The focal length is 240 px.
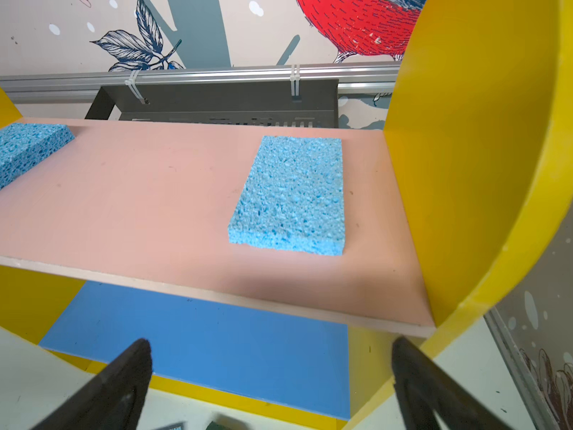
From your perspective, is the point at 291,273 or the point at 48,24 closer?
the point at 291,273

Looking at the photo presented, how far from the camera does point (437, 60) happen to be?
154 mm

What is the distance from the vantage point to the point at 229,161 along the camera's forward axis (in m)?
0.234

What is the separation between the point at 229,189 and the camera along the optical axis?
8.03 inches

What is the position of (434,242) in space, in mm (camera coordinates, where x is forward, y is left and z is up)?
(138, -80, -14)

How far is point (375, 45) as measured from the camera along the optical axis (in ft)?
1.290

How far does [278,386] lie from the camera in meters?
0.333

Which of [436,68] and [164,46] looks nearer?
[436,68]

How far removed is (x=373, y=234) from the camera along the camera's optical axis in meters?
0.169

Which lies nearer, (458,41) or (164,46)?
(458,41)

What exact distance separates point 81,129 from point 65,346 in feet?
1.055

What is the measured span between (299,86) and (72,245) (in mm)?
348

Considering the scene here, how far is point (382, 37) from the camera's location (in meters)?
0.385

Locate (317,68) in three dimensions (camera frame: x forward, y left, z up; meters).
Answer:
(0.375, -0.047, 0.212)

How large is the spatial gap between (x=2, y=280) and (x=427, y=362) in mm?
505

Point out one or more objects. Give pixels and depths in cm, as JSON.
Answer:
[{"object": "light blue sponges", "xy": [288, 193], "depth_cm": 17.8}, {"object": "shelf", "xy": [152, 186], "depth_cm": 21.0}]

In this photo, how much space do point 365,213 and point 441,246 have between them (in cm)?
5.9

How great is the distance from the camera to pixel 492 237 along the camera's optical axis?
0.095m
